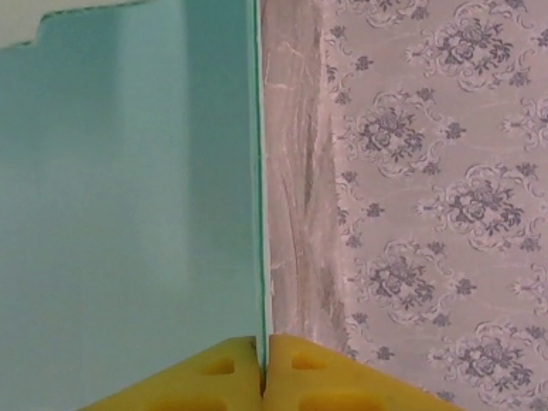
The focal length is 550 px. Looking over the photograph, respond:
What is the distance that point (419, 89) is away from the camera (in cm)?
41.1

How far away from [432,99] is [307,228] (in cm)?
14.0

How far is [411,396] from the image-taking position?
0.240 ft

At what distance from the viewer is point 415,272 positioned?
17.15 inches

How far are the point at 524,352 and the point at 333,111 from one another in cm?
22.5

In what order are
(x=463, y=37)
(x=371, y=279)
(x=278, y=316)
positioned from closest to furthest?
(x=278, y=316) < (x=463, y=37) < (x=371, y=279)

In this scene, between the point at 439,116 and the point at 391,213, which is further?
the point at 391,213

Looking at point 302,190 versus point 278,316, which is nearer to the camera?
point 278,316

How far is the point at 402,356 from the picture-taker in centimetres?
45.0

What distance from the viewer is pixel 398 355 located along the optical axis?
45.2cm

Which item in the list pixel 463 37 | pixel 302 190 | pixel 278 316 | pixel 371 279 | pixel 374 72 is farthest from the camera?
pixel 371 279

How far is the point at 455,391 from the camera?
0.44 m

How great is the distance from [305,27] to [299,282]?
16.9 centimetres

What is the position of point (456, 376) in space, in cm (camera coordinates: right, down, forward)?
(13.8, 12.8, 43.3)

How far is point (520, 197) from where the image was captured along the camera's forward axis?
39.2 cm

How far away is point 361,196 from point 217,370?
1.223ft

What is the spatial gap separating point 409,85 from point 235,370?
367mm

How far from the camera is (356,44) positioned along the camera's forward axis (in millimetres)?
426

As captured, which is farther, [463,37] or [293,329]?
[463,37]

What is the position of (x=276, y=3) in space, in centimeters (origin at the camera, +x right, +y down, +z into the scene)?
(0.2, -12.4, 33.1)

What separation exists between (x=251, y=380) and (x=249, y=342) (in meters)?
0.01

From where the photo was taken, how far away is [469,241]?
413 mm

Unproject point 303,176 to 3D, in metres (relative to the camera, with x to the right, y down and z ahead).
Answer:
(0.019, -0.019, 0.361)
